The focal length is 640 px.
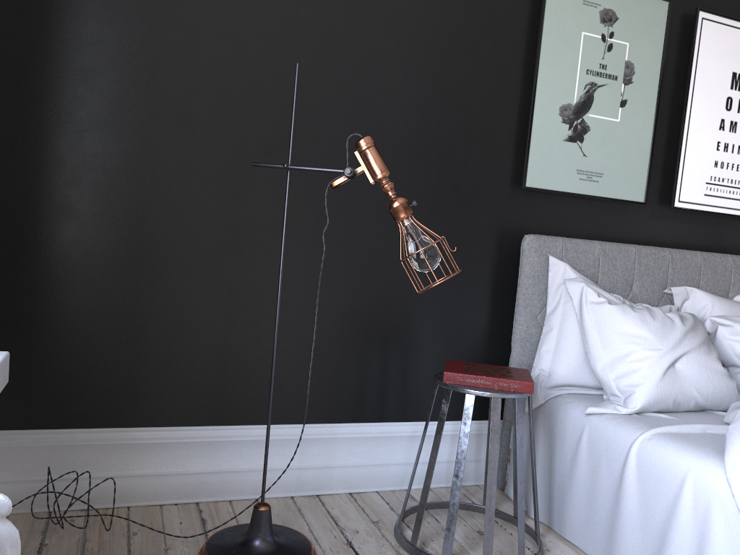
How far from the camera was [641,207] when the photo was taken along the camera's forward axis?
3515 mm

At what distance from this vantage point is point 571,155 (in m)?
3.26

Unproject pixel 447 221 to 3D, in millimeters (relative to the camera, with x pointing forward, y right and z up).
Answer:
(3107, 377, 334)

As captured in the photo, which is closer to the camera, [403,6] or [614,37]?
[403,6]

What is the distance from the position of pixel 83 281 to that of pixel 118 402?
519 millimetres

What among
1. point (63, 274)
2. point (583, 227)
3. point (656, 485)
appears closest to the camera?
point (656, 485)

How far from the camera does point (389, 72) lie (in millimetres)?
2923

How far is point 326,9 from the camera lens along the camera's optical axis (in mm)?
2789

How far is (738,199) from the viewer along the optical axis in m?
3.70

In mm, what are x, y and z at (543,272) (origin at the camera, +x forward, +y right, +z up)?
(3136, 847, 89)

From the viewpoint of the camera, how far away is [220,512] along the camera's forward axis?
2.71m

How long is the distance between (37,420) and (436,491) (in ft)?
5.99

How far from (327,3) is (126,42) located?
860 millimetres

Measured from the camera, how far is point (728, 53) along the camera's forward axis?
3549 mm

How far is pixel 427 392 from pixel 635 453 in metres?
1.05

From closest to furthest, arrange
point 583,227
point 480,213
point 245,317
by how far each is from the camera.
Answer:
1. point 245,317
2. point 480,213
3. point 583,227

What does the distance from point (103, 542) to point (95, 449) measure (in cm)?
41

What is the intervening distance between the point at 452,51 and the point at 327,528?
2.21 meters

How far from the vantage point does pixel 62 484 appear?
2587mm

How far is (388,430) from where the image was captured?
10.2 ft

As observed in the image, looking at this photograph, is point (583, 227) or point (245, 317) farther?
point (583, 227)

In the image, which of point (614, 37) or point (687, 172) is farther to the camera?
point (687, 172)

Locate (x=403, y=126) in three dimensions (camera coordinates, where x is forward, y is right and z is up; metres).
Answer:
(2.97, 0.16, 0.76)
